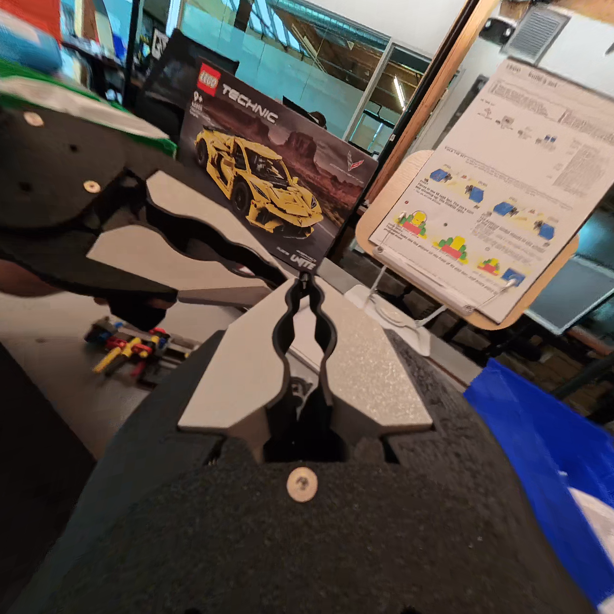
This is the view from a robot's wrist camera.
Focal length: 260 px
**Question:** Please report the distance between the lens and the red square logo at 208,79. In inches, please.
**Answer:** ~19.0 inches.

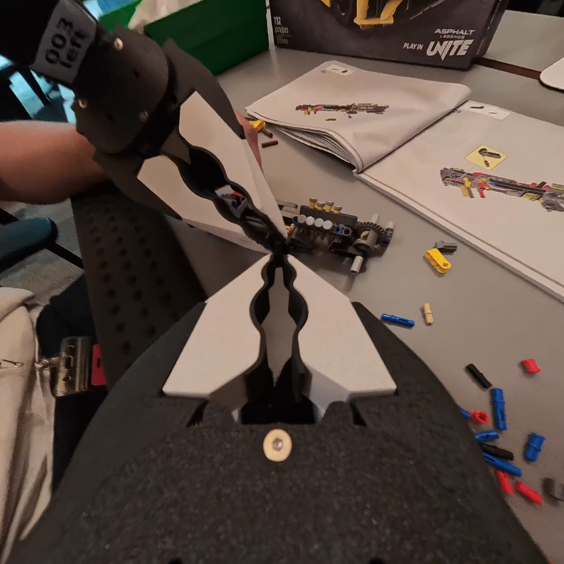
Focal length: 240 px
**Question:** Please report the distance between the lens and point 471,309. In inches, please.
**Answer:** ~7.4 inches.

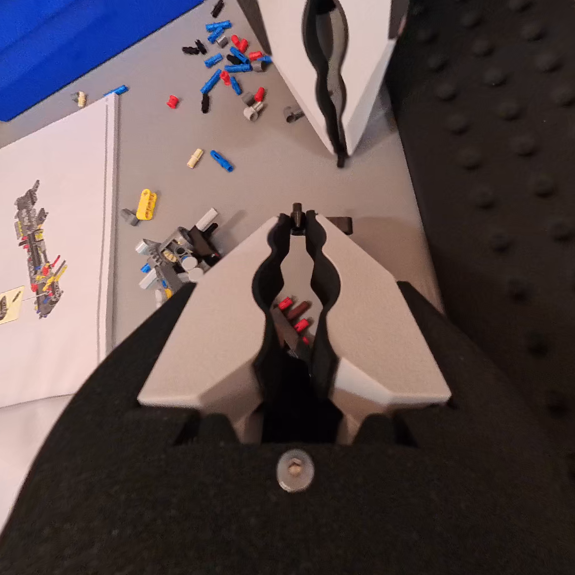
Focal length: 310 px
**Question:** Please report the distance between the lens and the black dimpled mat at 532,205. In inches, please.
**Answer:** ~5.2 inches.

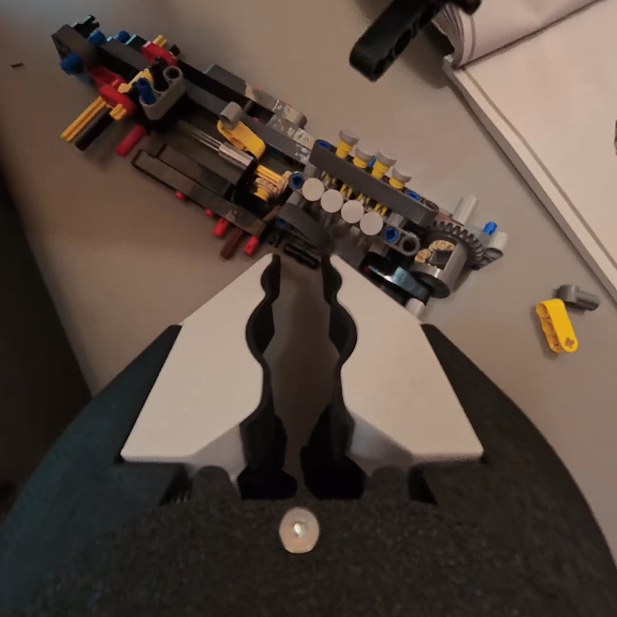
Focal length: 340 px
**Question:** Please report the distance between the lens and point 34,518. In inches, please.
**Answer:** ~2.2 inches.

